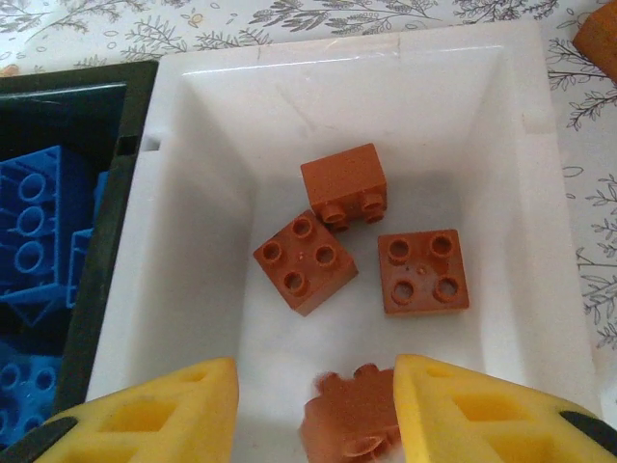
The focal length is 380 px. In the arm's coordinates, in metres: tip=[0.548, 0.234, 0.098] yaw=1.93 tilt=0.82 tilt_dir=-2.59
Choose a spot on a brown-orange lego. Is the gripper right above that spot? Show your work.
Brown-orange lego: pixel (303, 259)
Where the gripper would land: (342, 374)
Offset right in the image ≈ -0.014 m
Offset up in the image ≈ 0.045 m
Image right, in the arm's axes = (cos(yaw), sin(yaw)) = (cos(1.93), sin(1.93)) = (-0.352, 0.936)
Image up, in the arm's axes = (-sin(yaw), cos(yaw)) = (-0.936, -0.352)
Move = offset right * image right + offset up * image up = -0.014 * (-0.352, 0.936) + 0.045 * (-0.936, -0.352) = (-0.037, -0.029) m
New position = tip + move = (0.548, 0.234) + (-0.037, -0.029) = (0.511, 0.205) m
Distance to move = sqrt((-0.037)^2 + (-0.029)^2) = 0.047 m
Lined up (within 0.02 m)? 0.047 >= 0.02, so no
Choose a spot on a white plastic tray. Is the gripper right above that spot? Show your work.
White plastic tray: pixel (450, 101)
Where the gripper would land: (342, 374)
Offset right in the image ≈ 0.046 m
Offset up in the image ≈ 0.085 m
Image right, in the arm's axes = (cos(yaw), sin(yaw)) = (cos(1.93), sin(1.93)) = (-0.352, 0.936)
Image up, in the arm's axes = (-sin(yaw), cos(yaw)) = (-0.936, -0.352)
Move = offset right * image right + offset up * image up = 0.046 * (-0.352, 0.936) + 0.085 * (-0.936, -0.352) = (-0.096, 0.013) m
New position = tip + move = (0.548, 0.234) + (-0.096, 0.013) = (0.452, 0.247) m
Distance to move = sqrt((-0.096)^2 + 0.013^2) = 0.097 m
Lined up (within 0.02 m)? 0.097 >= 0.02, so no
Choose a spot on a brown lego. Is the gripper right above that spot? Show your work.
Brown lego: pixel (420, 264)
Where the gripper would land: (342, 374)
Offset right in the image ≈ 0.033 m
Offset up in the image ≈ 0.039 m
Image right, in the arm's axes = (cos(yaw), sin(yaw)) = (cos(1.93), sin(1.93)) = (-0.352, 0.936)
Image up, in the arm's axes = (-sin(yaw), cos(yaw)) = (-0.936, -0.352)
Move = offset right * image right + offset up * image up = 0.033 * (-0.352, 0.936) + 0.039 * (-0.936, -0.352) = (-0.048, 0.017) m
New position = tip + move = (0.548, 0.234) + (-0.048, 0.017) = (0.500, 0.251) m
Distance to move = sqrt((-0.048)^2 + 0.017^2) = 0.051 m
Lined up (within 0.02 m)? 0.051 >= 0.02, so no
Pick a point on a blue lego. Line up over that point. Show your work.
Blue lego: pixel (29, 376)
Where the gripper would land: (342, 374)
Offset right in the image ≈ -0.118 m
Offset up in the image ≈ 0.001 m
Image right, in the arm's axes = (cos(yaw), sin(yaw)) = (cos(1.93), sin(1.93)) = (-0.352, 0.936)
Image up, in the arm's axes = (-sin(yaw), cos(yaw)) = (-0.936, -0.352)
Move = offset right * image right + offset up * image up = -0.118 * (-0.352, 0.936) + 0.001 * (-0.936, -0.352) = (0.041, -0.111) m
New position = tip + move = (0.548, 0.234) + (0.041, -0.111) = (0.589, 0.123) m
Distance to move = sqrt(0.041^2 + (-0.111)^2) = 0.118 m
Already lined up (within 0.02 m)? 0.118 >= 0.02, so no
